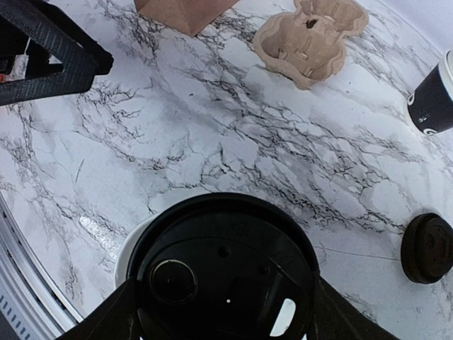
Compared with the jaws, the black lid at pixel (427, 247) is off to the right.
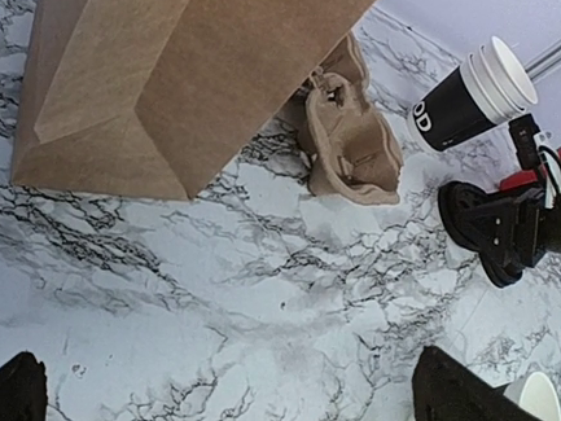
Compared with the jaws, the cup at pixel (489, 91) is off to the right.
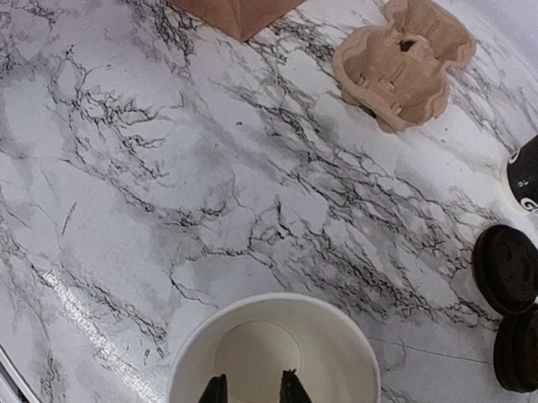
Compared with the jaws, the black lid at pixel (507, 260) is off to the right.
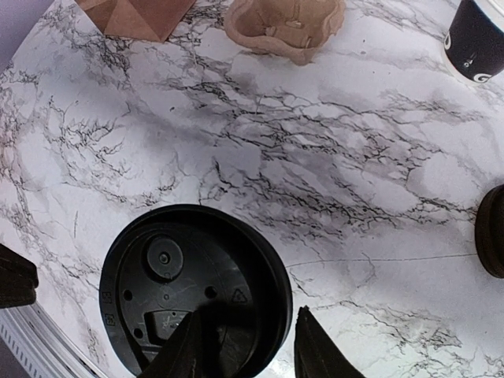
Compared with the jaws, the cup at pixel (468, 63) is off to the right.
